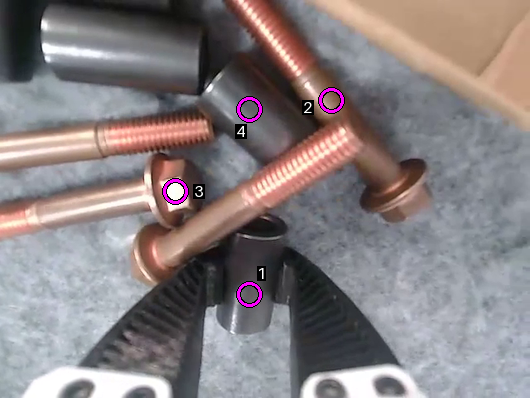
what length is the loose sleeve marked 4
approx. 2.6 centimetres

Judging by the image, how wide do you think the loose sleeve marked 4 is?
approx. 1.8 centimetres

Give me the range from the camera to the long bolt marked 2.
approx. 10.2 centimetres

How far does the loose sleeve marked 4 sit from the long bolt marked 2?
approx. 2.3 centimetres

